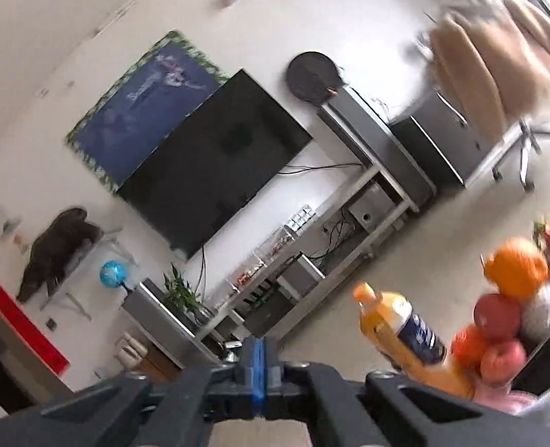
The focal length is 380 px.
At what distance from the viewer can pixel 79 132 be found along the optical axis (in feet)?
8.242

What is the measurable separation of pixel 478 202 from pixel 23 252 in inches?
126.19

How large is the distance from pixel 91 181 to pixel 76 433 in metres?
2.820

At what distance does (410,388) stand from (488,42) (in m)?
1.700

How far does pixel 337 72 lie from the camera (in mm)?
2560

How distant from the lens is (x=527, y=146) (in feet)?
5.492

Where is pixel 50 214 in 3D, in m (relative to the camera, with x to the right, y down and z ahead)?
(-1.680, -0.094, 2.525)

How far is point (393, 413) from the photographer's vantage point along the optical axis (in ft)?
0.229

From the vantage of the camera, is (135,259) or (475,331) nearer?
(475,331)

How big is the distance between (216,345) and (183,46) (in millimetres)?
2169

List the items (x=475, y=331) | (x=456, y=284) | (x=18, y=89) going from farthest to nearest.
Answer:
(x=18, y=89), (x=456, y=284), (x=475, y=331)

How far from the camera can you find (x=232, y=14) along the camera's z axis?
2528mm

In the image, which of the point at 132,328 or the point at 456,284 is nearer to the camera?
the point at 456,284

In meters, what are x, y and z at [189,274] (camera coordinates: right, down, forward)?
(-0.598, 0.355, 2.630)

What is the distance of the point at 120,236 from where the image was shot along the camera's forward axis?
2575mm

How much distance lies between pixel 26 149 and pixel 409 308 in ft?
9.726

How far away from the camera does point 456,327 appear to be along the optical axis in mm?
1354

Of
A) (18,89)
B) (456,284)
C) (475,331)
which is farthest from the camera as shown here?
(18,89)

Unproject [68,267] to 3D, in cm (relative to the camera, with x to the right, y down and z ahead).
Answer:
(-142.4, 28.6, 235.9)

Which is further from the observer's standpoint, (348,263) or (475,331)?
(348,263)

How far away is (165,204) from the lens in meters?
2.553

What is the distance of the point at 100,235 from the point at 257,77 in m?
1.527

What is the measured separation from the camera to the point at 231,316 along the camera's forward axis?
8.494 feet
